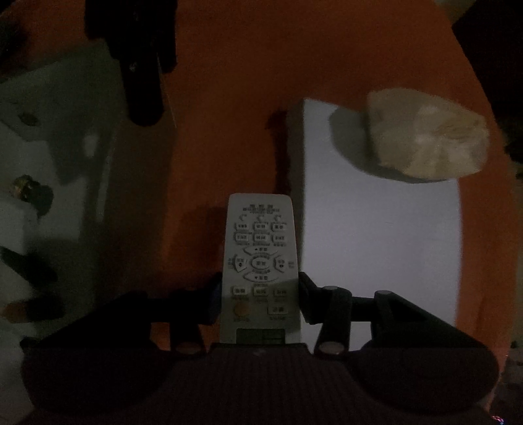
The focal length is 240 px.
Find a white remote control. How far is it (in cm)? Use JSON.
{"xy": [260, 307], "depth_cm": 11.7}
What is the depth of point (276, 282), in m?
0.125
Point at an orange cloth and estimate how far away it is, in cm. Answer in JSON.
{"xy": [249, 59], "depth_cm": 35.4}
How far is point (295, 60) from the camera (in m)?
0.372
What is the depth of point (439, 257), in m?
0.299
